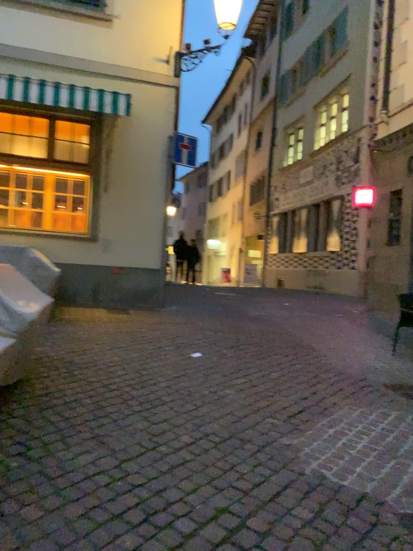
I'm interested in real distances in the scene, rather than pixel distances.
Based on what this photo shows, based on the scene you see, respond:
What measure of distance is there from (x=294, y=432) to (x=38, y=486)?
5.75ft

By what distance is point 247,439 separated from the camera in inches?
120

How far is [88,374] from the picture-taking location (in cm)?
395

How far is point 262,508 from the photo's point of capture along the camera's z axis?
7.48ft

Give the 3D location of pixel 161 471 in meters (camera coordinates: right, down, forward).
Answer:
(-0.24, 1.11, 2.53)

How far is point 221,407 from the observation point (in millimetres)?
3580

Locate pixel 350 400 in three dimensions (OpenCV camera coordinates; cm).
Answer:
(128, 116, 407)

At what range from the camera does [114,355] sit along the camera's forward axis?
4.61m

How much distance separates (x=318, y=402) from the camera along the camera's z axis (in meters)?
3.91

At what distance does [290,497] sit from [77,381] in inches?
80.3

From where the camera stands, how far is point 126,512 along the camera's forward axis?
2131 mm

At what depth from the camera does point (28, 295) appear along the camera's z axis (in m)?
3.45

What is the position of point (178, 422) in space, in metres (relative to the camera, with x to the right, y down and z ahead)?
(-0.19, 1.06, 3.20)

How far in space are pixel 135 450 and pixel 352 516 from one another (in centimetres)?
124

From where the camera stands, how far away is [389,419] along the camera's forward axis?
12.1ft

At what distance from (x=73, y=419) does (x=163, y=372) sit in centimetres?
132
